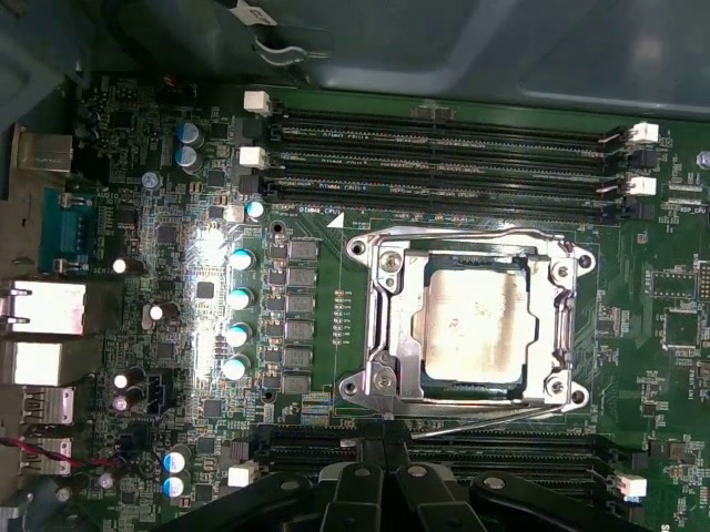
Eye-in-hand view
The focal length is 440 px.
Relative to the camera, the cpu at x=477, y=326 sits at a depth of 17.3cm.
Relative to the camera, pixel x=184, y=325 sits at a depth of 17.3cm.
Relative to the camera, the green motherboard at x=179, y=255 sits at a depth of 17.3cm.
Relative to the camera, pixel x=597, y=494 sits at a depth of 17.6cm.
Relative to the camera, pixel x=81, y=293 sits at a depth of 14.3cm.
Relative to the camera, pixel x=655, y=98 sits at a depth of 17.2cm.
